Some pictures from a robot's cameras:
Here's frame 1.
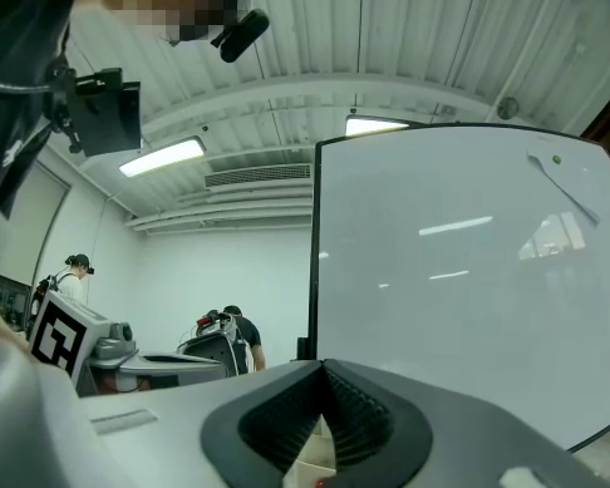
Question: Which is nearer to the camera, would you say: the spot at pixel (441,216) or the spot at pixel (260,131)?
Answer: the spot at pixel (441,216)

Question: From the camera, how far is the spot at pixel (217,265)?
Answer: 9.5 ft

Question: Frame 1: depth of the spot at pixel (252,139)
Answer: 6.3 ft

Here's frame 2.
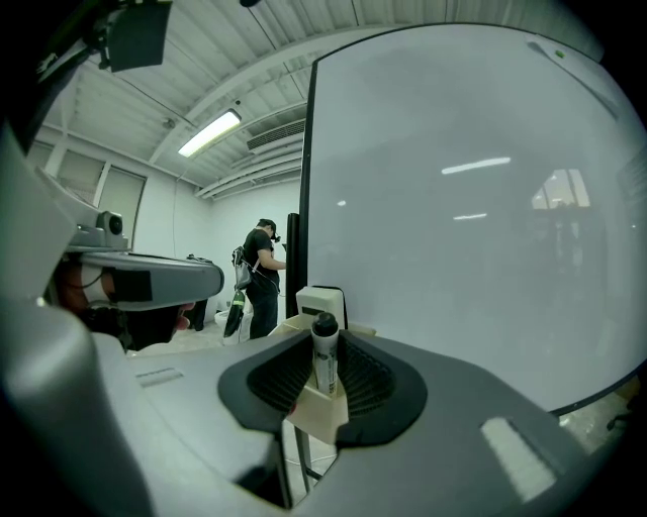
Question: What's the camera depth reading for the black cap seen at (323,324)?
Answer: 0.3 ft

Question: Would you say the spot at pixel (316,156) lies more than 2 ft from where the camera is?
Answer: no

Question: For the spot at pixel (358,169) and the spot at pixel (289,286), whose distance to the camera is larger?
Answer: the spot at pixel (289,286)

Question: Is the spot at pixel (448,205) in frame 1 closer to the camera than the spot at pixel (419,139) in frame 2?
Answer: no

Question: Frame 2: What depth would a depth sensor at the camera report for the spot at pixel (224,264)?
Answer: 10.4 ft

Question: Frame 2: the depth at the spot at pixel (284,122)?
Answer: 5.6 ft

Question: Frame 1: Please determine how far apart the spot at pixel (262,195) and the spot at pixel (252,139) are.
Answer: 2.3 ft

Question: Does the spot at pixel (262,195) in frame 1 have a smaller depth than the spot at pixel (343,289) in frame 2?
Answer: no

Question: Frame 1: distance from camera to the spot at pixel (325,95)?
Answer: 4.7 ft

